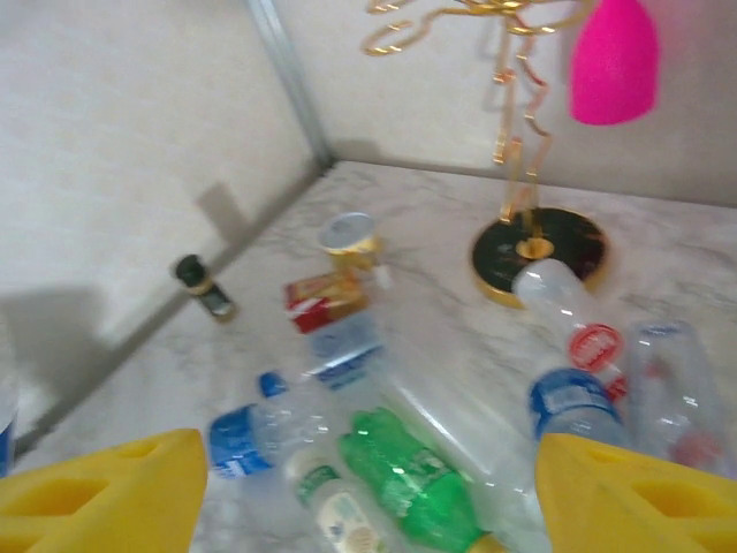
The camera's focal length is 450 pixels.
Position of the green bottle w.r.t. the fingertips, camera axes x forward, y right, z up, in cm.
Answer: [24.9, 3.3, -11.8]
How far and in which direction is the blue label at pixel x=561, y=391 from the gripper's fingertips? Give it as x, y, z in cm using camera axes x forward, y right, z up.
Answer: [25.7, 14.9, -5.0]
